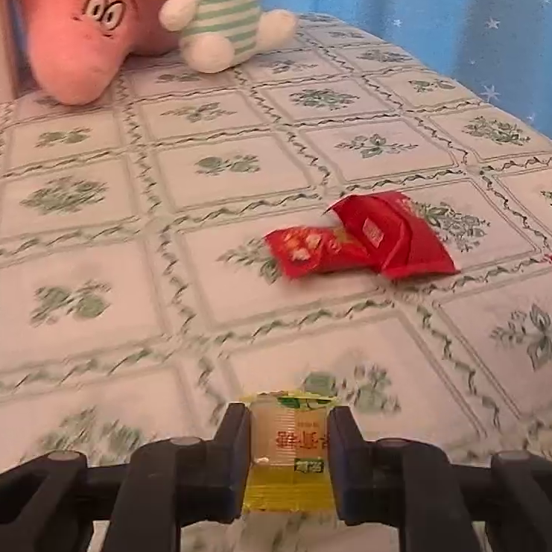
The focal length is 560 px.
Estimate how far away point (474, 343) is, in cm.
23.3
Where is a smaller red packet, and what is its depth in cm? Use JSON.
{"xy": [313, 250], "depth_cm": 25.5}
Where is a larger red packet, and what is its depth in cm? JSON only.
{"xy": [400, 240], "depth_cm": 25.5}
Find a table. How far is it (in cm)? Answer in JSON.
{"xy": [127, 287], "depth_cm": 25.1}
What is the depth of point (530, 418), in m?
0.204
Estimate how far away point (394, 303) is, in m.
0.251
